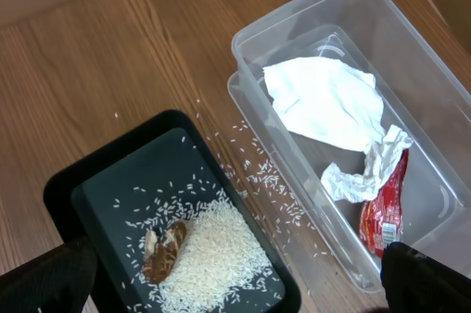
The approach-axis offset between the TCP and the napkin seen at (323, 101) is 30.8 centimetres.
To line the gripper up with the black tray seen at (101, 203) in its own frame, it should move 17.1 centimetres left and 15.1 centimetres down.
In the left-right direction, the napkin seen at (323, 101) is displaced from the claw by 10.7 centimetres right.
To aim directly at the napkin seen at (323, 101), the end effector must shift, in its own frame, down.
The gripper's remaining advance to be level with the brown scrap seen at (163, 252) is 18.3 centimetres.
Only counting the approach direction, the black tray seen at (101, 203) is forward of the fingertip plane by 23.1 centimetres.
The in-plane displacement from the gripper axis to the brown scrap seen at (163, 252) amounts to 8.7 centimetres left and 18.3 centimetres down.
